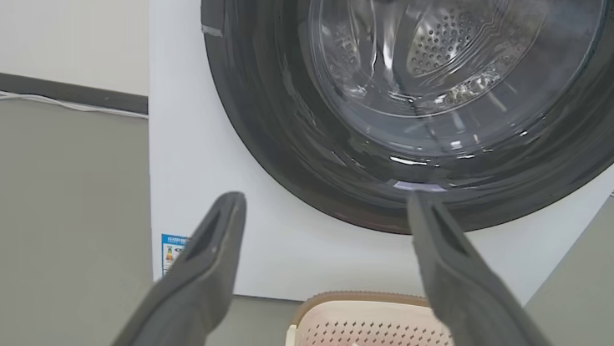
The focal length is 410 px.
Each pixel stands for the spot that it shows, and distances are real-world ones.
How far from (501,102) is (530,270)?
30.3 centimetres

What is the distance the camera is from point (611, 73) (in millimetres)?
391

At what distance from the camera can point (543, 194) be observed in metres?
0.47

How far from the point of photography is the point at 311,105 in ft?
1.42

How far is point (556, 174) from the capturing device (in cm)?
45.2

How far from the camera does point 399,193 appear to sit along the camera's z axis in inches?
18.65

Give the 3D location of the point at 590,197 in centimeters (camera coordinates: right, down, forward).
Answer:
(37.9, 3.4, 52.5)

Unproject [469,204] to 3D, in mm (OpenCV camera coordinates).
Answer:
(189, 37, 471)

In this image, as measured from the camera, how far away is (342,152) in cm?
45.5

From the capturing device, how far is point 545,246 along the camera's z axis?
0.58 metres

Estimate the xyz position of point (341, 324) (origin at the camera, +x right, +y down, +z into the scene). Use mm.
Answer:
(44, 196, 542)

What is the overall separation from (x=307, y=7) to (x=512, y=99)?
261mm

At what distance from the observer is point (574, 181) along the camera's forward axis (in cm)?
45.5

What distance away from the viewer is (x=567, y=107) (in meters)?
0.42
